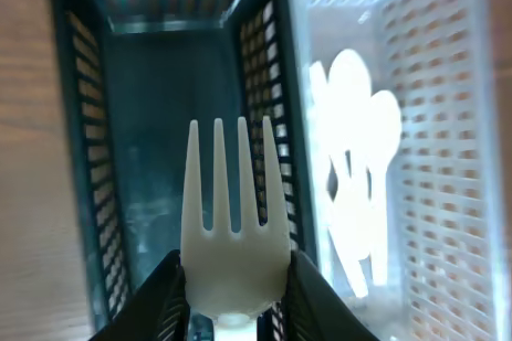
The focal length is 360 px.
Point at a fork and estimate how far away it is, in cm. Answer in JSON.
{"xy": [233, 262], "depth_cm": 8.6}
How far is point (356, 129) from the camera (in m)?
0.303
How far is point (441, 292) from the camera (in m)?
0.282
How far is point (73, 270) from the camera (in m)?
0.264
